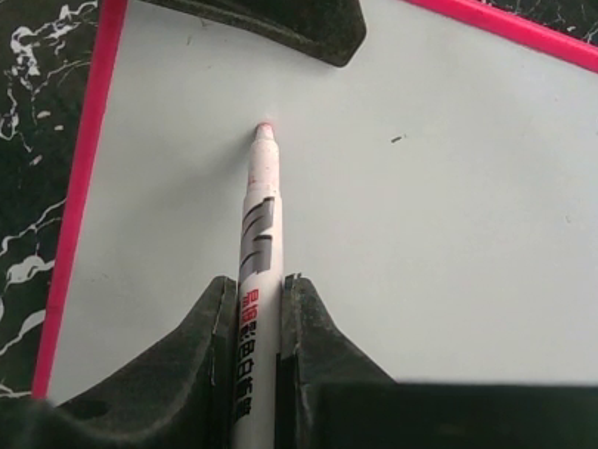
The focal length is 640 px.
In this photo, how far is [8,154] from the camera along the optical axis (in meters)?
0.365

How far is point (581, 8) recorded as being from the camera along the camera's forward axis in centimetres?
52.7

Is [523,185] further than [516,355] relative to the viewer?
No

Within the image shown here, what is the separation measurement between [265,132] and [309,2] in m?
0.040

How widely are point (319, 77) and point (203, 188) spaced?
0.167ft

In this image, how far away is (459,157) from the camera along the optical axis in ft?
0.639

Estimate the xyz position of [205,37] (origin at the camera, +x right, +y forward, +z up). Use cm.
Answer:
(-2.5, 16.8, 4.9)

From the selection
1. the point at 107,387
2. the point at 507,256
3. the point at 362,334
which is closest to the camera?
the point at 107,387

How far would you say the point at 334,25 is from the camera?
0.160 metres

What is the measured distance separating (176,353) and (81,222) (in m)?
0.121

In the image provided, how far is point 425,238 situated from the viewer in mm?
214

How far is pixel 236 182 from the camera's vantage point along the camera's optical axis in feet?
0.648

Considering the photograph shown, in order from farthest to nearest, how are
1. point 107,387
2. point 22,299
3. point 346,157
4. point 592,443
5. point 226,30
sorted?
point 22,299
point 346,157
point 226,30
point 107,387
point 592,443

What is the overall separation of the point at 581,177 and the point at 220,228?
0.379ft

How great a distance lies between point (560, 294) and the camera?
0.232 metres

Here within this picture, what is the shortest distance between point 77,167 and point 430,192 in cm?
10.9

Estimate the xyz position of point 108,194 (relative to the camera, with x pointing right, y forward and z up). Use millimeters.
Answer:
(-59, 199, 9)

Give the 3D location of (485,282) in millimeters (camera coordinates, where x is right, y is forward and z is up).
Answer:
(66, 228, -21)

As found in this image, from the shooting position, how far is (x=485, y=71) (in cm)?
17.7

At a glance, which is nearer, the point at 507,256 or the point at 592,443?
the point at 592,443

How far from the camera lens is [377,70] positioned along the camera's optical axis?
0.176m

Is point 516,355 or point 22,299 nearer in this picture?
point 516,355

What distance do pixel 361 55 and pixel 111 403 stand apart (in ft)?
0.407
